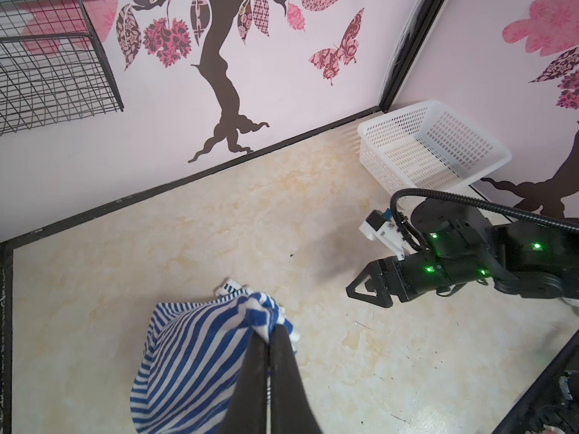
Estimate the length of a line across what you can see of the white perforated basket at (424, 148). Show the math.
Actual size ≈ 37.7 cm
Opposite edges: (360, 149), (501, 144)
Apparent size = √((501 - 360)² + (149 - 144)²) = 141 px
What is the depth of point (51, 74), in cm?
40.1
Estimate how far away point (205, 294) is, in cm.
51.1
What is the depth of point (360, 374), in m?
0.452
